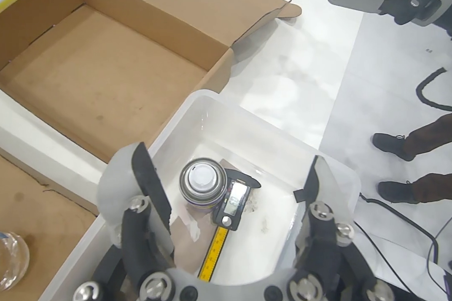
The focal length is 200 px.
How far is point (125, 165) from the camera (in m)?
0.100
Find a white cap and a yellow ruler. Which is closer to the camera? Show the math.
White cap: pixel (202, 176), depth ≈ 16.9 cm
Yellow ruler: pixel (211, 259), depth ≈ 23.9 cm
Compare the depths: 16.9 < 23.9
Closer to the camera: white cap
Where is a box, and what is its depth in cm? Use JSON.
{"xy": [102, 51], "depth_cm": 32.6}
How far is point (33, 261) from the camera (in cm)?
21.9
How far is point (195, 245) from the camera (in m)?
0.249
